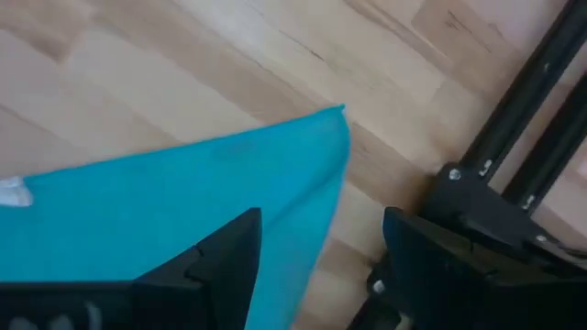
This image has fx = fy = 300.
Lateral offset, tool tip to the small white tag, in millimeters? Format: JSON Use signs: + is right. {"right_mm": -199}
How much reach is still needed along the approach axis to get level with the small white tag, in millimeters? Format: JSON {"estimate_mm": 83}
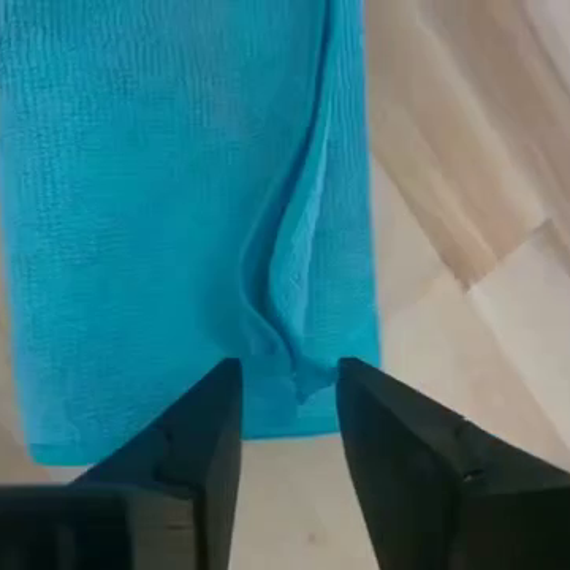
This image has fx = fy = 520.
Lateral offset, tool tip to the towel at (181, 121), in millimeters? Format: JSON Use signs: + is right. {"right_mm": -27}
How much reach is still needed along the approach axis to get level with the towel, in millimeters? Format: JSON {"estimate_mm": 56}
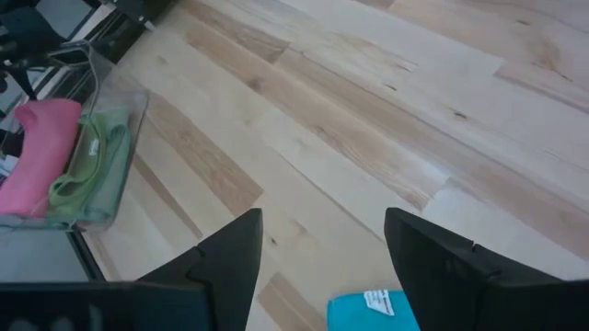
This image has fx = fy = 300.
Lateral offset, tool tip to the small white tag at (95, 145), in millimeters? Format: JSON Count right as positive. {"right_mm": -282}
How much reach is still needed along the approach axis to get level with the small white tag at (95, 145), in millimeters? Format: JSON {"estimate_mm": 290}
